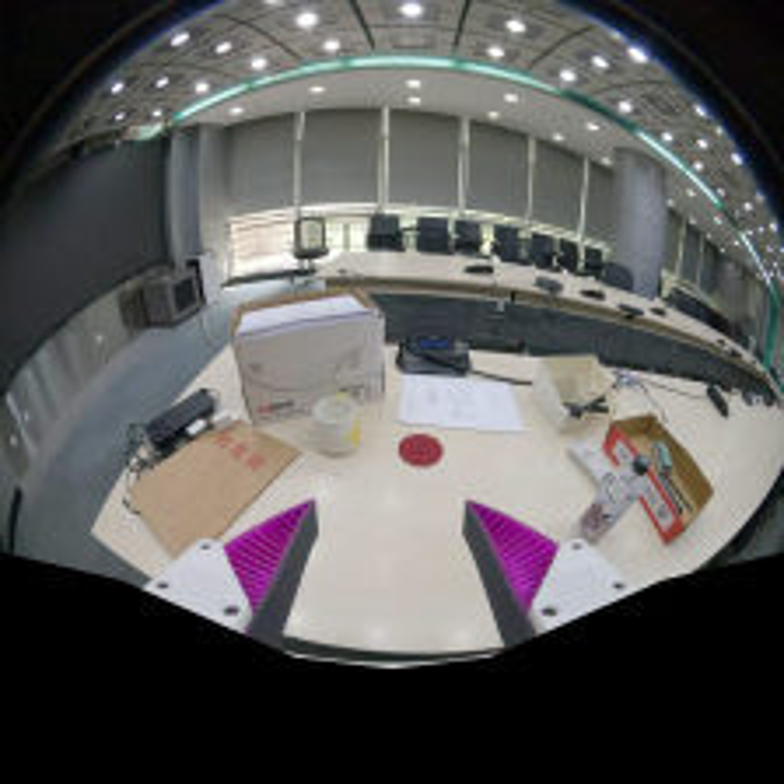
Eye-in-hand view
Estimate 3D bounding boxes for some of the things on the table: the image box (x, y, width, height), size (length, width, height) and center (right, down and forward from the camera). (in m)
1. white mug: [315, 396, 45, 59], [0.086, 0.083, 0.085], [-0.106, 0.071, 0.598] m

